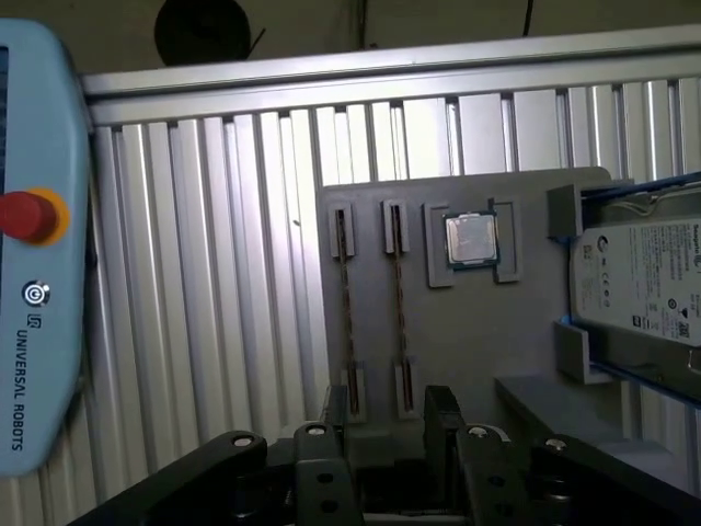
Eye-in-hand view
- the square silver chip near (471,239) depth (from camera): 29.0 centimetres
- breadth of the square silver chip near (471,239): 3.3 centimetres
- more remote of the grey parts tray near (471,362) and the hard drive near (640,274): the grey parts tray
